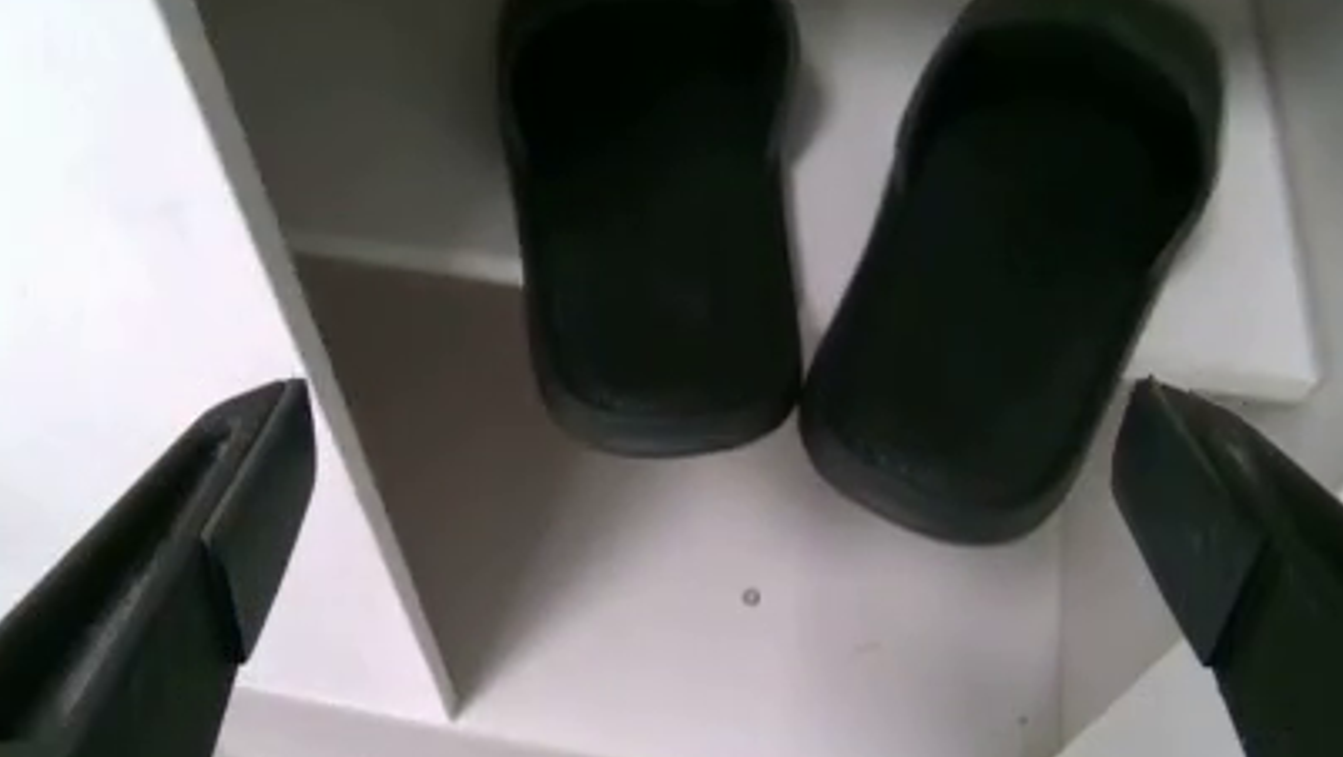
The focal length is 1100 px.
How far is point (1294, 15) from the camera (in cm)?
32.9
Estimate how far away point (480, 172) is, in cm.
33.6
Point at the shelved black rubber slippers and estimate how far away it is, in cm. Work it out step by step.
Position in the image: (654, 189)
Opposite edges: (510, 175), (782, 175)
Size in pixels = 782 - 510 = 272 px
Real size ≈ 7.4 cm
Depth = focal length × real size / size in pixels = 1100 × 7.4 / 272 = 29.9 cm
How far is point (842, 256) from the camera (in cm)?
29.9
